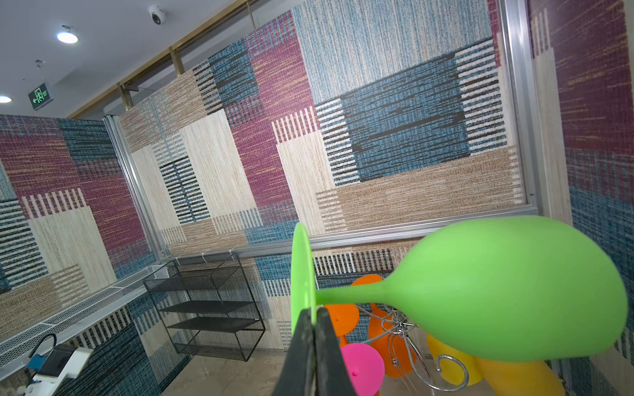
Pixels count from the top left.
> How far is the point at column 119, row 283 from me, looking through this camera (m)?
About 0.772 m.
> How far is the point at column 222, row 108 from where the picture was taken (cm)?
About 66.6 cm.
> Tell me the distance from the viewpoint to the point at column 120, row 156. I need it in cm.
About 84.1 cm.
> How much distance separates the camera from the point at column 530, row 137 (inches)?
About 18.1 in.
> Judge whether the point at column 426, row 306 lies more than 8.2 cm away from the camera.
Yes.
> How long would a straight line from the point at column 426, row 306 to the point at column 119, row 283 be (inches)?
About 39.9 in.
